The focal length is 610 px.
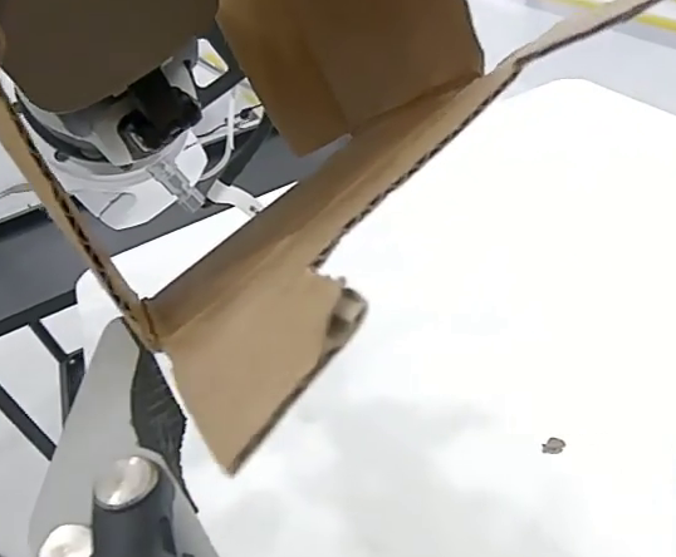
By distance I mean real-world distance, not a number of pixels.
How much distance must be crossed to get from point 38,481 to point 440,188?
938 mm

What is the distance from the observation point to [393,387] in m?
0.406

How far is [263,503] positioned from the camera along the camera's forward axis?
368 millimetres

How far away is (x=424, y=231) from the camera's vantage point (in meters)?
0.528

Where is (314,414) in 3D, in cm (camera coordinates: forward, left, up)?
(40.8, 1.7, -9.0)

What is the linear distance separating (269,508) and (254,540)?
0.018 m

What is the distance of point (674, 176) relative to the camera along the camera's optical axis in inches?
19.50

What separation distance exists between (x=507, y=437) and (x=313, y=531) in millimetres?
118

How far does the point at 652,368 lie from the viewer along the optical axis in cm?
35.5

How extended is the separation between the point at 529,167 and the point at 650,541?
0.368 metres

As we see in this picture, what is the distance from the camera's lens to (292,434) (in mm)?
400

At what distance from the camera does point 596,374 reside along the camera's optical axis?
0.365 meters

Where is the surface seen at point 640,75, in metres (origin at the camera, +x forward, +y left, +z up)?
(1.887, -0.996, 0.677)

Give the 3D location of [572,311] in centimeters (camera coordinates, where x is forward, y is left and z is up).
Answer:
(41.1, -15.9, -2.8)

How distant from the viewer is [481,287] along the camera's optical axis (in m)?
0.454

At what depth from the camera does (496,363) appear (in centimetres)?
39.6
